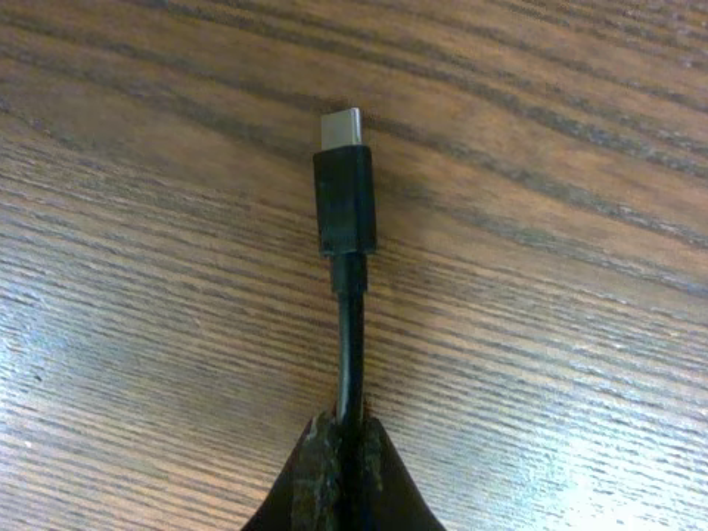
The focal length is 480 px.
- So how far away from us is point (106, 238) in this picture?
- 95 millimetres.
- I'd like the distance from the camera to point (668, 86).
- 87 millimetres.
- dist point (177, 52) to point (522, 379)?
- 92 millimetres.
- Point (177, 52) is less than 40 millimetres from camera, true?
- No.
